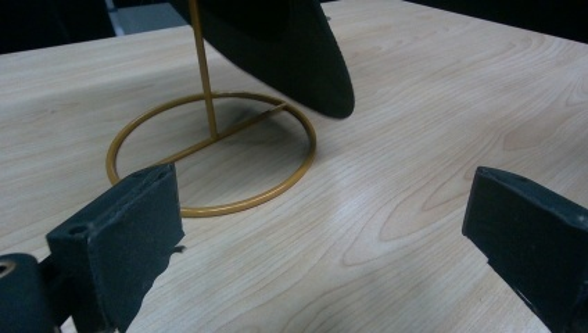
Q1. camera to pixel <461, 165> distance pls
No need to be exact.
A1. 0.22 m.

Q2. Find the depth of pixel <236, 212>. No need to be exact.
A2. 0.19 m.

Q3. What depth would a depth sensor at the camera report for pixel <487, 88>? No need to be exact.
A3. 0.33 m.

